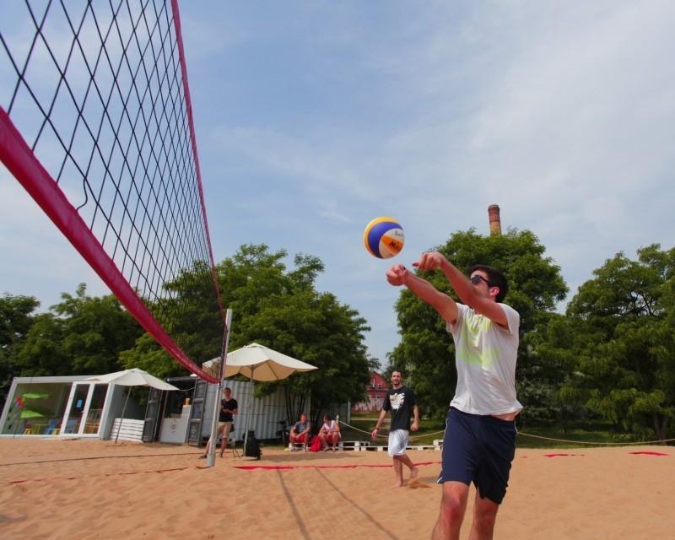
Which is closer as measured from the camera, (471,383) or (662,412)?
(471,383)

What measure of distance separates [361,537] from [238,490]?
200 cm

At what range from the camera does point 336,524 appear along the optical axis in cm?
359

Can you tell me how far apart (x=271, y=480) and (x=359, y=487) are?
3.86ft

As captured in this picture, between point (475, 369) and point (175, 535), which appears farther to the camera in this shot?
point (175, 535)

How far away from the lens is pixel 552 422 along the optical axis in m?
24.3

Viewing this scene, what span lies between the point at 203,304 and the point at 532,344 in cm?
1243

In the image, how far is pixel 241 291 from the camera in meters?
18.5

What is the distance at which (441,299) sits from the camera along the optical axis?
210cm

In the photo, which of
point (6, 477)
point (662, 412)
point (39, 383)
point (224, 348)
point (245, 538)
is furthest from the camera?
point (39, 383)

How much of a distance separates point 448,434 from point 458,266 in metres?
16.4

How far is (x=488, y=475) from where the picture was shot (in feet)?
6.82

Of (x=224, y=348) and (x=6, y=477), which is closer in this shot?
(x=6, y=477)

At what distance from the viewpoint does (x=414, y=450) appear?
37.1ft

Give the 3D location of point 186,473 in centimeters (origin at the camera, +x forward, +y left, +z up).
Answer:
(558, 198, -268)

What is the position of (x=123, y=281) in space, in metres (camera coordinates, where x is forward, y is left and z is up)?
(2.68, 1.35, -0.07)

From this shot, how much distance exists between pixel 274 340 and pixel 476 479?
13.4m

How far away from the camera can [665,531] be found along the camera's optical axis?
3307 millimetres

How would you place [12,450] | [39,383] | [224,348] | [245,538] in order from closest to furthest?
[245,538], [224,348], [12,450], [39,383]

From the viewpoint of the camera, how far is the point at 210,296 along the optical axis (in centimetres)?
725

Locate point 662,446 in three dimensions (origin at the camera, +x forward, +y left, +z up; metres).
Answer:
(9.77, -7.50, -4.08)

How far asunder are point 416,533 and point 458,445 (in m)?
1.71

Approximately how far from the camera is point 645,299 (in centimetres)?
1452
